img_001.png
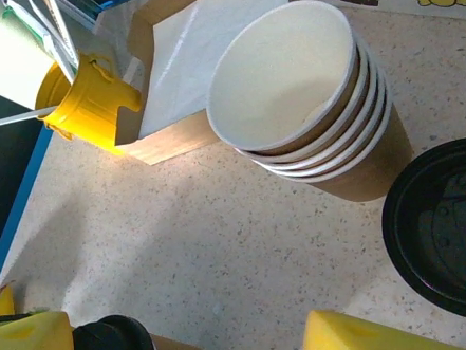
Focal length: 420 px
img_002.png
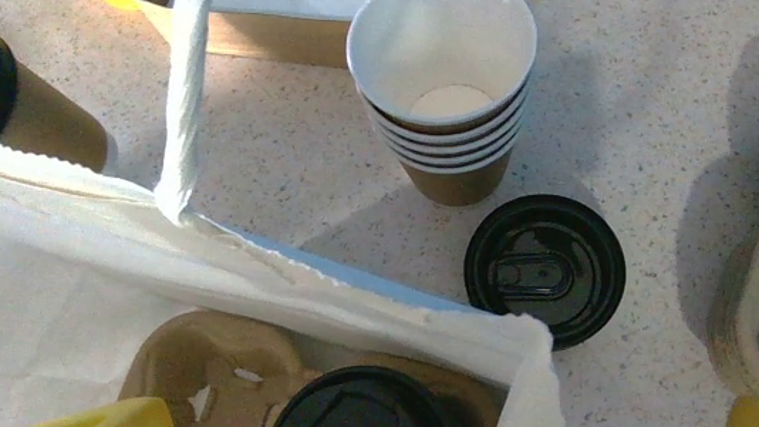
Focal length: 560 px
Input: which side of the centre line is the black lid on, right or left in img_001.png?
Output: right
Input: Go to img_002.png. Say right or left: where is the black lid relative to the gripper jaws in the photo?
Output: right
